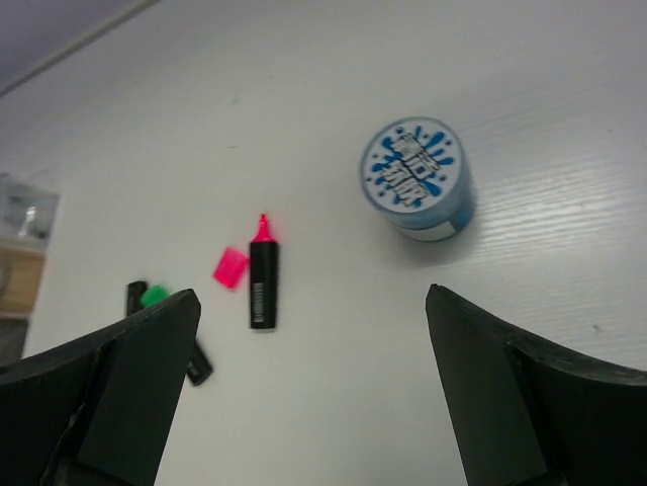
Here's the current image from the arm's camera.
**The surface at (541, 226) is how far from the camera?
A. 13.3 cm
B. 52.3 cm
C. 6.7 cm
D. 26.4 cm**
D

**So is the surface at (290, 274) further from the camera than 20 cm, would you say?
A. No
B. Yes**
B

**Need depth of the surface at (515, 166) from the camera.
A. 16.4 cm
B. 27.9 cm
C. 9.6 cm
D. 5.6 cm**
B

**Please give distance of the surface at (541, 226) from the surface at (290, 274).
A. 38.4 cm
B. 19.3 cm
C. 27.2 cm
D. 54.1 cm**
B

